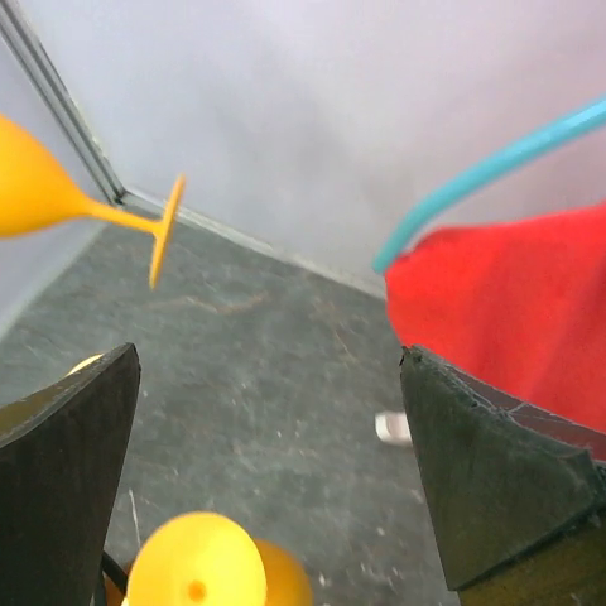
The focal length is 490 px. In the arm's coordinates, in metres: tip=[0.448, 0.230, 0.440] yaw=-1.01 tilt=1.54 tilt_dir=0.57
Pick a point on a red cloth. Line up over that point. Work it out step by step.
Red cloth: pixel (553, 308)
Where the gripper would land: (347, 580)
Offset right in the image ≈ 0.125 m
Offset up in the image ≈ 0.064 m
Image right, in the arm's axes = (cos(yaw), sin(yaw)) = (cos(-1.01), sin(-1.01)) = (0.532, -0.847)
Image up, in the arm's axes = (-sin(yaw), cos(yaw)) = (0.847, 0.532)
Move = offset right * image right + offset up * image up = 0.125 * (0.532, -0.847) + 0.064 * (0.847, 0.532) = (0.121, -0.072) m
Goal = tip + move = (0.448, 0.230) + (0.121, -0.072) = (0.569, 0.158) m
Length of the move = sqrt(0.121^2 + (-0.072)^2) = 0.141 m
Lined up before the move (within 0.02 m)? 0.141 >= 0.02, so no
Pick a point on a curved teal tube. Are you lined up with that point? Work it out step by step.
Curved teal tube: pixel (491, 167)
Where the gripper would land: (347, 580)
Offset right in the image ≈ 0.091 m
Offset up in the image ≈ 0.089 m
Image right, in the arm's axes = (cos(yaw), sin(yaw)) = (cos(-1.01), sin(-1.01)) = (0.532, -0.847)
Image up, in the arm's axes = (-sin(yaw), cos(yaw)) = (0.847, 0.532)
Move = offset right * image right + offset up * image up = 0.091 * (0.532, -0.847) + 0.089 * (0.847, 0.532) = (0.124, -0.030) m
Goal = tip + move = (0.448, 0.230) + (0.124, -0.030) = (0.572, 0.200) m
Length of the move = sqrt(0.124^2 + (-0.030)^2) = 0.128 m
Lined up (within 0.02 m)? 0.128 >= 0.02, so no
